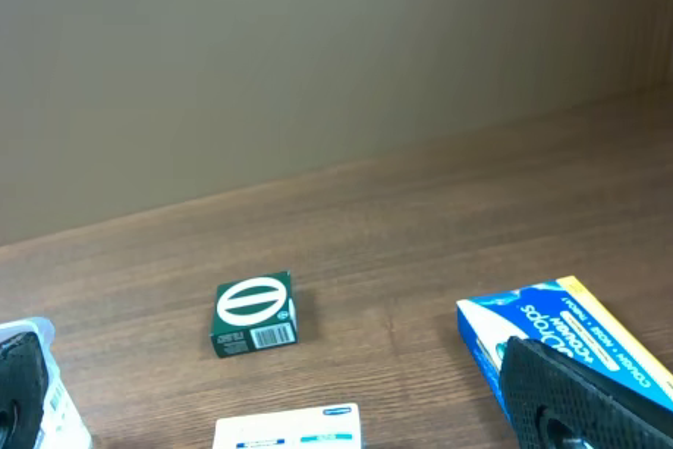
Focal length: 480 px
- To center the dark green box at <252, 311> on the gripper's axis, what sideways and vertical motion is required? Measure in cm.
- Left 3 centimeters, down 18 centimeters
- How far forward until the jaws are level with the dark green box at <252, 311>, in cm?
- About 23 centimeters
